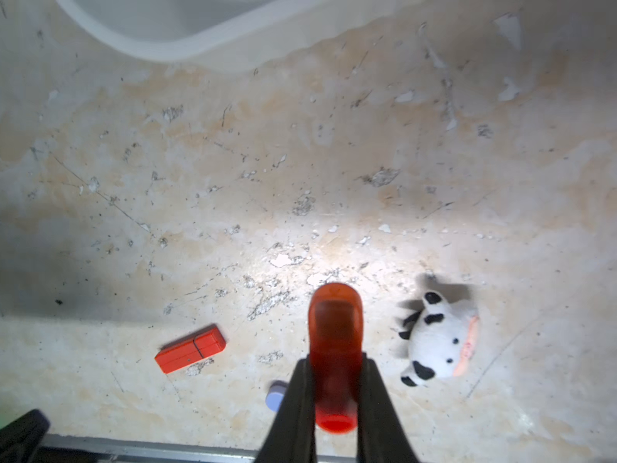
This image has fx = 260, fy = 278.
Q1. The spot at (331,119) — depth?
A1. Roughly 0.16 m

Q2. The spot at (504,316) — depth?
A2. Roughly 0.17 m

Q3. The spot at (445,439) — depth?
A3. Roughly 0.20 m

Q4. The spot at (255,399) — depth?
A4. Roughly 0.22 m

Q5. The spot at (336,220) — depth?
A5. Roughly 0.17 m

